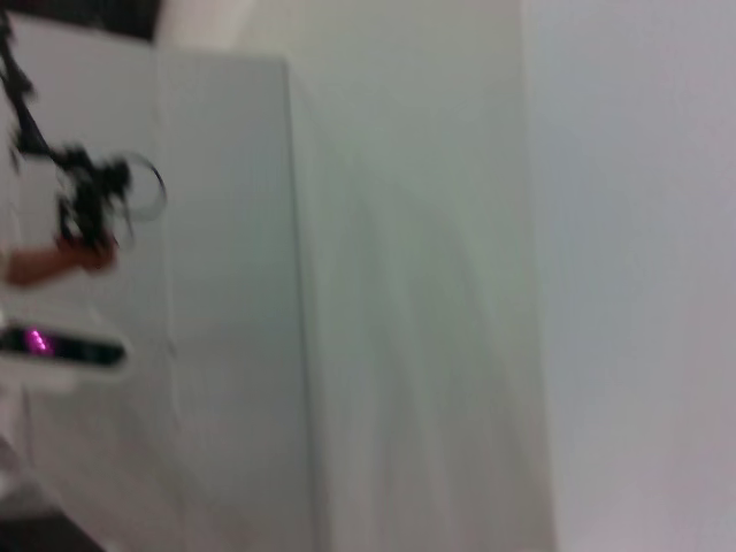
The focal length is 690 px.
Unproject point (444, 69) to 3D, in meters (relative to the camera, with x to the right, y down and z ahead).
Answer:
(0.118, -0.359, 1.203)

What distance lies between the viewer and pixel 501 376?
111.1 cm

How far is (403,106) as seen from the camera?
4.432 feet

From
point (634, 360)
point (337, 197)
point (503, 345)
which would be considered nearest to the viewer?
point (634, 360)

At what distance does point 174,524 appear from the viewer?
1.823 m

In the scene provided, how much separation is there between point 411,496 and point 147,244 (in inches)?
37.46

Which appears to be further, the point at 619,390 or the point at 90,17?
the point at 90,17

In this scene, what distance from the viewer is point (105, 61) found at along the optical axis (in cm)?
182.4

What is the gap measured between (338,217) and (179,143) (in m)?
0.522

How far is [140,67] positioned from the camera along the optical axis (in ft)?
6.087

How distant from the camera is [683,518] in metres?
0.556

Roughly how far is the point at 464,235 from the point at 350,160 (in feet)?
1.671

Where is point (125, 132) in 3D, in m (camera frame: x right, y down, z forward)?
(-0.652, -0.380, 1.832)

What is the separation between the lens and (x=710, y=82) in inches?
20.70

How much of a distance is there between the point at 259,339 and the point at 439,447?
77.4cm

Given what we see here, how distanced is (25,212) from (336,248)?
76.5 cm

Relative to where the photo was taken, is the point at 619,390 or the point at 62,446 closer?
the point at 619,390

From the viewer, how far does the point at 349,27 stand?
156.7cm

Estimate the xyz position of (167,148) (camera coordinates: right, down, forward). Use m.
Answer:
(-0.556, -0.345, 1.867)

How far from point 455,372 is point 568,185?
614 mm

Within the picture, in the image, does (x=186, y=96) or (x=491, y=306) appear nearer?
(x=491, y=306)

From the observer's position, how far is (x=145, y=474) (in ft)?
5.924

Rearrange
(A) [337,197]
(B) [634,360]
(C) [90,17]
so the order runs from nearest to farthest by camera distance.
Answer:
(B) [634,360], (A) [337,197], (C) [90,17]
